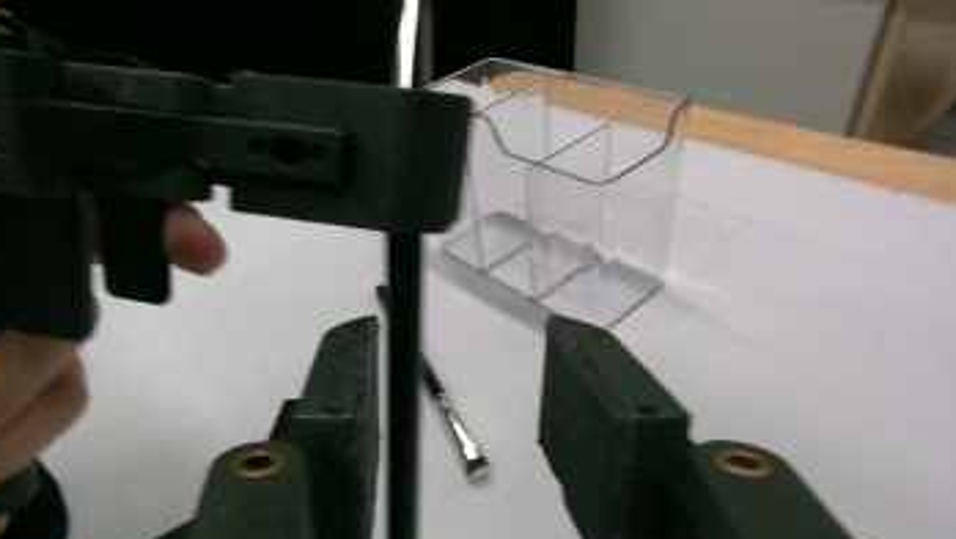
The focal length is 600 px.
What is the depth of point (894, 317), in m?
0.276
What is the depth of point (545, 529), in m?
0.227
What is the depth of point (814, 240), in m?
0.327
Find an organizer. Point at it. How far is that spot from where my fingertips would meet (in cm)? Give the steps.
Where the fingertips would meet: at (458, 363), depth ≈ 11.2 cm
Organizer: at (564, 226), depth ≈ 27.4 cm
Forward = object depth − fingertip depth = 27.4 − 11.2 = 16.2 cm
Right of the fingertips ≈ 6.1 cm
Down from the fingertips ≈ -5.3 cm
Total distance = √(forward² + right² + down²) = √(16.2² + 6.1² + (-5.3)²) = 18.1 cm
